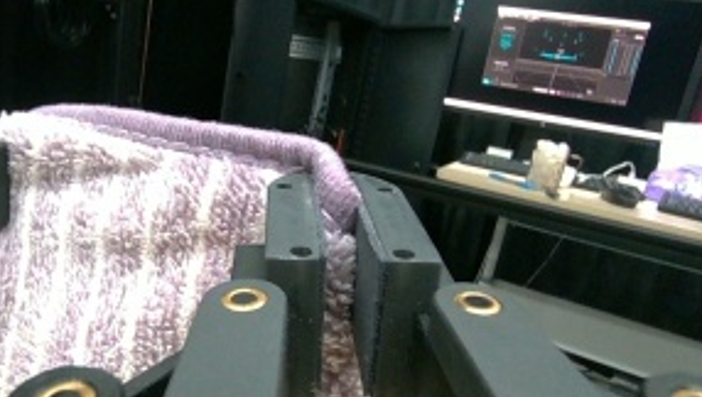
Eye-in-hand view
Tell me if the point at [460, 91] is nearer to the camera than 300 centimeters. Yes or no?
yes
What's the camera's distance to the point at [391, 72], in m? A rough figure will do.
1.90 meters
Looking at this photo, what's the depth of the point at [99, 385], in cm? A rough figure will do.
5 centimeters
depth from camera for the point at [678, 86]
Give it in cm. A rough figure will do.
147 centimeters
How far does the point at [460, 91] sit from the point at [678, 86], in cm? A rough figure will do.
54 centimeters
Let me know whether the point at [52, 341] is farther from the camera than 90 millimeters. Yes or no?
yes
